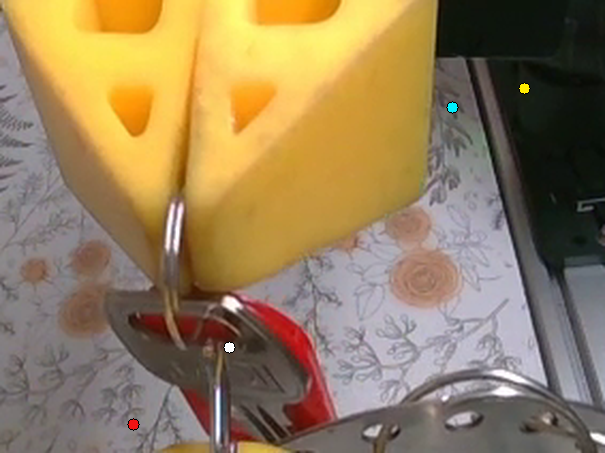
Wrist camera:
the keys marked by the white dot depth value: 95mm
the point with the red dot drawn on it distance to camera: 457mm
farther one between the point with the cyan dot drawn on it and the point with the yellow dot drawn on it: the point with the cyan dot drawn on it
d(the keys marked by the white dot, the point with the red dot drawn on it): 383mm
